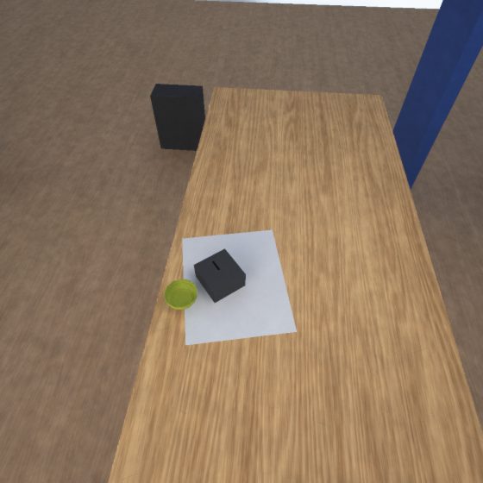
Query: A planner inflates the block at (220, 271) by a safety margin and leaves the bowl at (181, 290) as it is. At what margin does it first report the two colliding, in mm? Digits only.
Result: 24
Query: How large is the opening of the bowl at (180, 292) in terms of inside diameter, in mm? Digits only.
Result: 83
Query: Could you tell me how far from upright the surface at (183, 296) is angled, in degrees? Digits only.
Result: 89
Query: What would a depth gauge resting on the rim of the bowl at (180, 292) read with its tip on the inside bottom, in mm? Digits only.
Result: 34
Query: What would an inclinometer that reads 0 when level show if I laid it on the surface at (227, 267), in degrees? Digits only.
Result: 0
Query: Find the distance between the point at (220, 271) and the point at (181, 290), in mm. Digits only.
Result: 120
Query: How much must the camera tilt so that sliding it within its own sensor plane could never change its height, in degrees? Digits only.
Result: 39
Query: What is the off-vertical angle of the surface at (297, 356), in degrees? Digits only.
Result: 90
